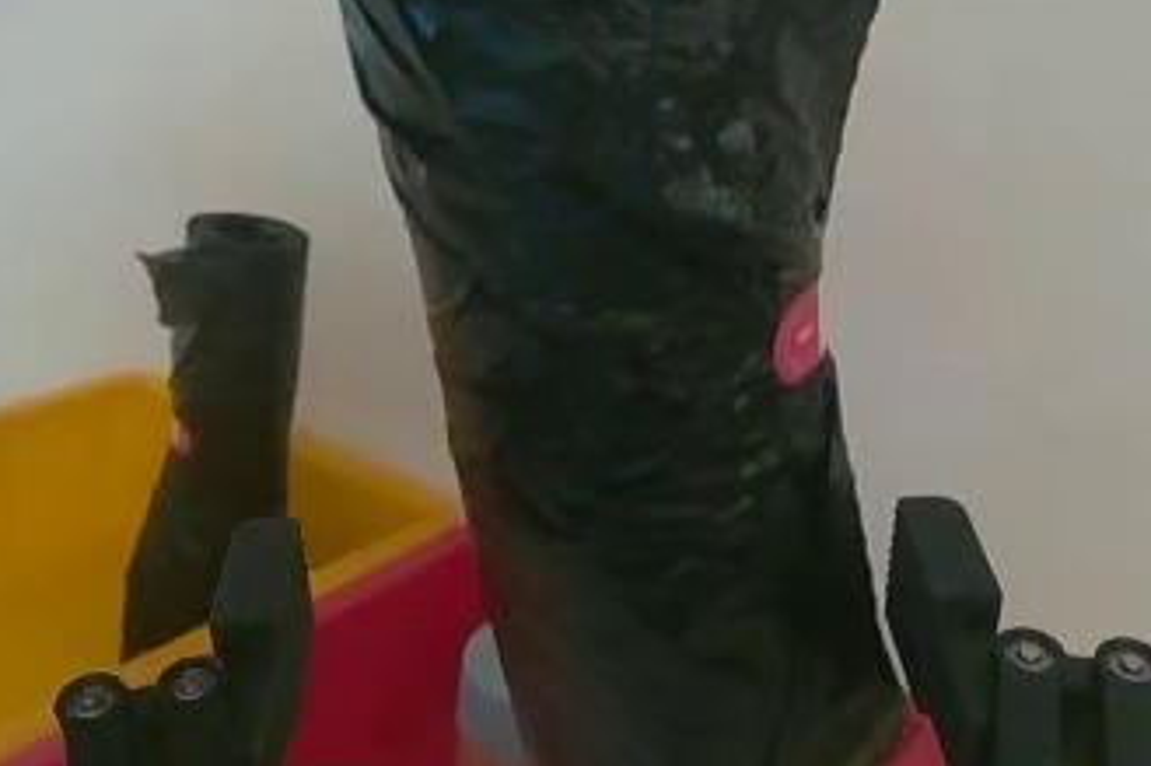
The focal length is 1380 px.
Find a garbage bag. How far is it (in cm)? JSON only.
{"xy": [603, 29], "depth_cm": 11.7}
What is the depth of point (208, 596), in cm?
46.4
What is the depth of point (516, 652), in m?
0.16
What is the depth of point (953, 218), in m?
0.38
